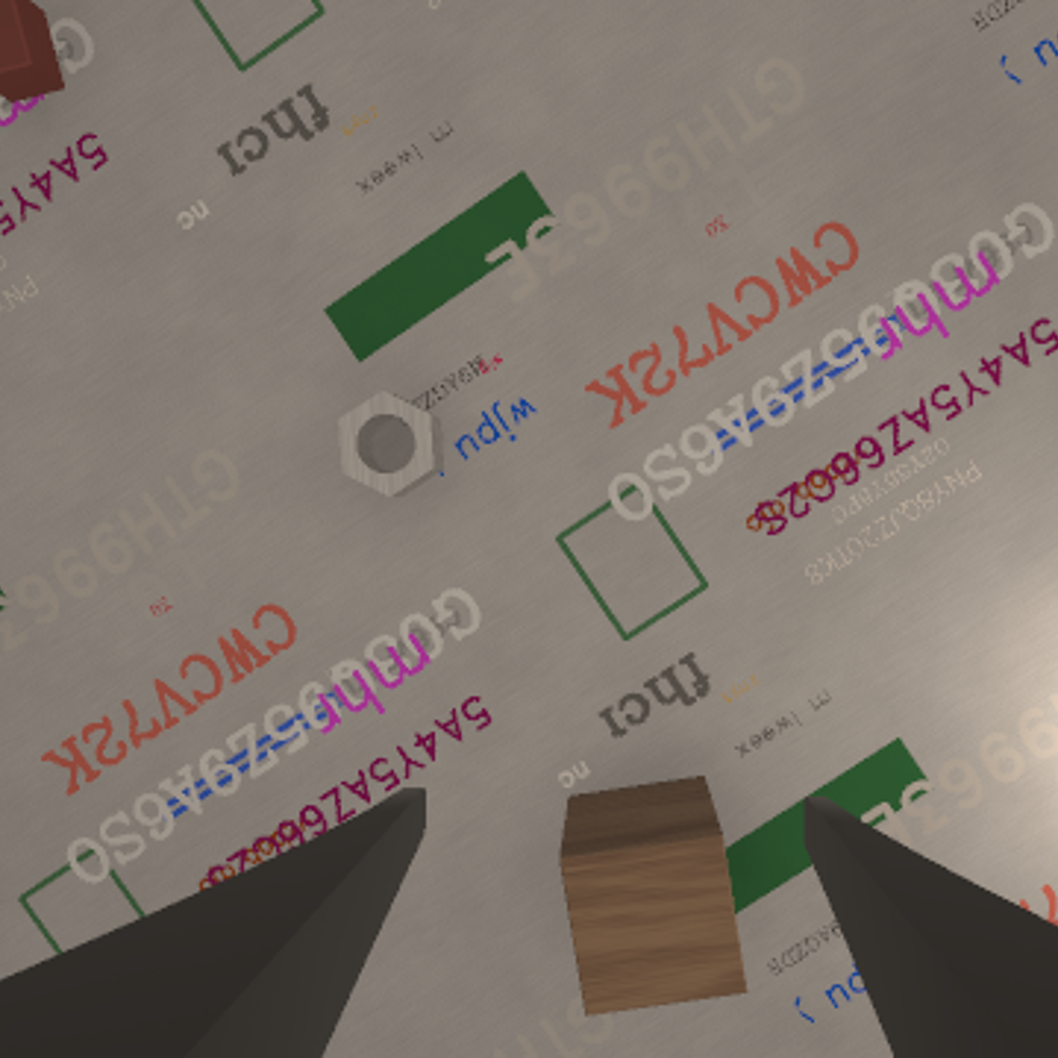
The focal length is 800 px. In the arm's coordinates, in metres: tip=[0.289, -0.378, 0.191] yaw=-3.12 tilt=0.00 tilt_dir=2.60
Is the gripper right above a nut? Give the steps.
Nut: pixel (362, 439)
Going straight down, the gripper lands at: (614, 605)
Offset right in the image: about -0.108 m
Offset up in the image: about 0.072 m
Image right, in the arm's axes = (cos(yaw), sin(yaw)) = (cos(-3.12), sin(-3.12)) = (-1.000, -0.022)
Image up, in the arm's axes = (-sin(yaw), cos(yaw)) = (0.022, -1.000)
Move = offset right * image right + offset up * image up = -0.108 * (-1.000, -0.022) + 0.072 * (0.022, -1.000) = (0.110, -0.070) m
Goal = tip + move = (0.289, -0.378) + (0.110, -0.070) = (0.399, -0.448) m
Distance to move = sqrt(0.110^2 + (-0.070)^2) = 0.130 m
Lined up (within 0.02 m)? 0.130 >= 0.02, so no
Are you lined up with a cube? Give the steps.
Cube: pixel (650, 897)
Going straight down, the gripper lands at: (614, 605)
Offset right in the image: about 0.015 m
Offset up in the image: about -0.100 m
Image right, in the arm's axes = (cos(yaw), sin(yaw)) = (cos(-3.12), sin(-3.12)) = (-1.000, -0.022)
Image up, in the arm's axes = (-sin(yaw), cos(yaw)) = (0.022, -1.000)
Move = offset right * image right + offset up * image up = 0.015 * (-1.000, -0.022) + (-0.100) * (0.022, -1.000) = (-0.017, 0.100) m
Goal = tip + move = (0.289, -0.378) + (-0.017, 0.100) = (0.272, -0.278) m
Distance to move = sqrt((-0.017)^2 + 0.100^2) = 0.101 m
Lined up (within 0.02 m)? 0.101 >= 0.02, so no
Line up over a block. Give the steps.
Block: pixel (10, 48)
Going straight down, the gripper lands at: (614, 605)
Offset right in the image: about -0.249 m
Offset up in the image: about 0.228 m
Image right, in the arm's axes = (cos(yaw), sin(yaw)) = (cos(-3.12), sin(-3.12)) = (-1.000, -0.022)
Image up, in the arm's axes = (-sin(yaw), cos(yaw)) = (0.022, -1.000)
Move = offset right * image right + offset up * image up = -0.249 * (-1.000, -0.022) + 0.228 * (0.022, -1.000) = (0.254, -0.223) m
Goal = tip + move = (0.289, -0.378) + (0.254, -0.223) = (0.543, -0.601) m
Distance to move = sqrt(0.254^2 + (-0.223)^2) = 0.338 m
Already lined up (within 0.02 m)? 0.338 >= 0.02, so no
